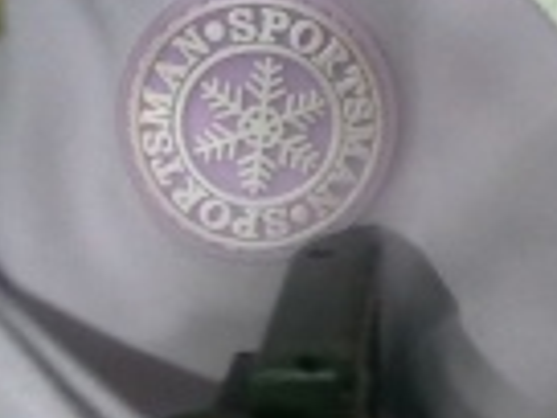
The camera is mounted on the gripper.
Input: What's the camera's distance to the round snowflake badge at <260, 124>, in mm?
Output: From the lens, the round snowflake badge at <260, 124> is about 96 millimetres away.
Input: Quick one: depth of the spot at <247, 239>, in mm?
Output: The camera is separated from the spot at <247, 239> by 97 millimetres.
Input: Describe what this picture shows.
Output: A round purple and white emblem with a snowflake in the middle and the word SPORTSMAN around it sits on a pale greyish-purple surface, with a dark gripper finger reaching in from below.
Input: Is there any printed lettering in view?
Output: Yes, there is.
